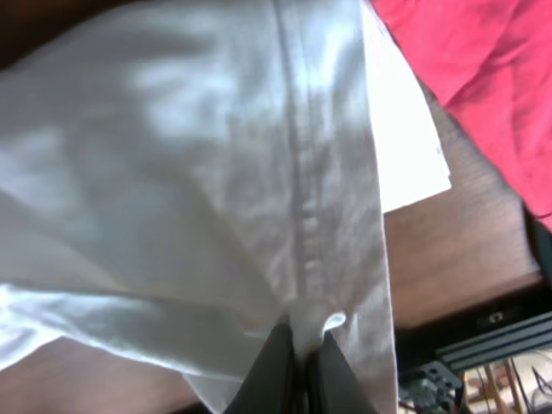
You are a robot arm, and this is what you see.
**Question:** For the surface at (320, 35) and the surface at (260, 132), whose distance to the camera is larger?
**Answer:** the surface at (260, 132)

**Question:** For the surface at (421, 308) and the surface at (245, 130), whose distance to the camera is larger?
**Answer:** the surface at (421, 308)

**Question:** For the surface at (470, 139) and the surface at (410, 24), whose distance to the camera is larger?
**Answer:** the surface at (470, 139)

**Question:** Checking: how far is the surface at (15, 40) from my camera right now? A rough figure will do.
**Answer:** 0.15 meters

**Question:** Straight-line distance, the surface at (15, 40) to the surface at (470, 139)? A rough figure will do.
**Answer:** 0.20 meters

